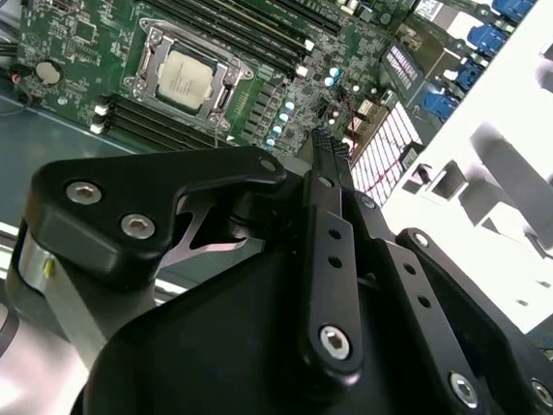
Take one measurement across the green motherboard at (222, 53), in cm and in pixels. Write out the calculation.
Physical size ≈ 31.7 cm
Edges: (19, 53), (383, 53)
Size in pixels = 383 - 19 = 364 px
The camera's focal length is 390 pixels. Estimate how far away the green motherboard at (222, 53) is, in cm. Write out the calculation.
Depth = focal length · physical size / size in pixels = 390 · 31.7 / 364 = 34.0 cm
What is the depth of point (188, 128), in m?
0.36
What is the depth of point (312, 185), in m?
0.11
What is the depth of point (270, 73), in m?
0.34
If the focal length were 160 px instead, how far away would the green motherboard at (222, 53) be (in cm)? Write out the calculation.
Depth = focal length · physical size / size in pixels = 160 · 31.7 / 364 = 13.9 cm
